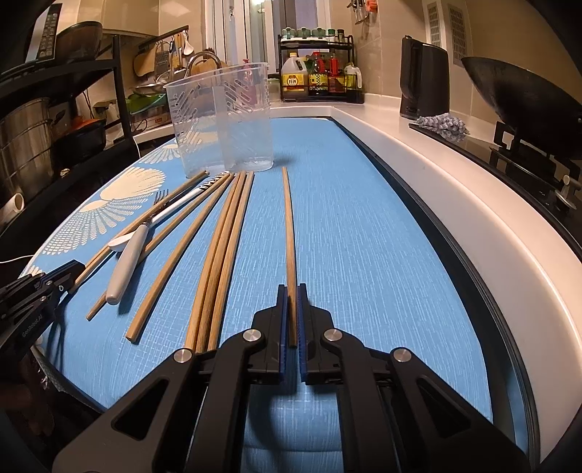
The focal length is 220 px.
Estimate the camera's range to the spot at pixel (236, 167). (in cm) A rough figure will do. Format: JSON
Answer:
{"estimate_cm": 30}
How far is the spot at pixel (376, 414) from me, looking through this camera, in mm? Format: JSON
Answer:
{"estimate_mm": 42}
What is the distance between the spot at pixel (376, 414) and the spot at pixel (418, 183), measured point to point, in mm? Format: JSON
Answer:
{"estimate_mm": 205}
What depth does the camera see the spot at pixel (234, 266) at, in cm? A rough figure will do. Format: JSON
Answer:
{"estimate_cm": 16}
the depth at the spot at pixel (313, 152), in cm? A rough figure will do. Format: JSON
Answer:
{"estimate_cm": 36}
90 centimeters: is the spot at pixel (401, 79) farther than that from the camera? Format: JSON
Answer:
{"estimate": false}
